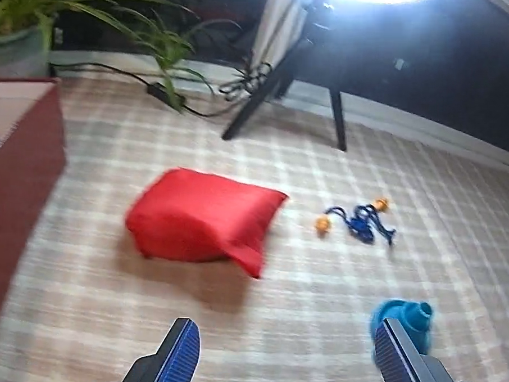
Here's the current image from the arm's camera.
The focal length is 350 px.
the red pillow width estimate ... 111 mm
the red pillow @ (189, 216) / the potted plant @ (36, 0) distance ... 370 mm
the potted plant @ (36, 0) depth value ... 270 mm
